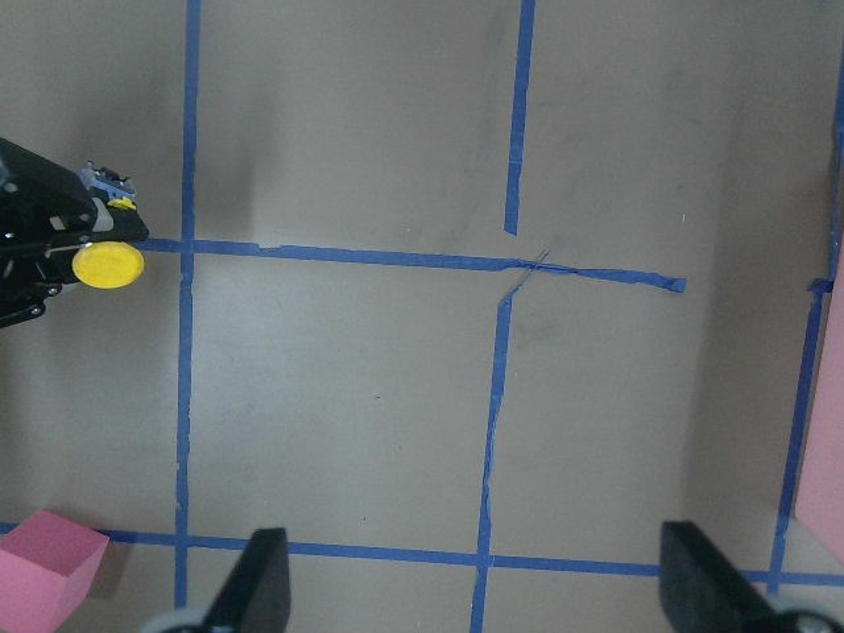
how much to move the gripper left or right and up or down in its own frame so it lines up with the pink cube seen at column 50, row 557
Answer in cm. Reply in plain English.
The in-plane displacement from the gripper axis to the pink cube seen at column 50, row 557 amounts to 28.8 centimeters left and 14.6 centimeters down.
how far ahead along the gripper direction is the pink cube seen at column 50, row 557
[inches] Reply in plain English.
For the fingertips to be even with the pink cube seen at column 50, row 557, the arm must advance 10.6 inches.
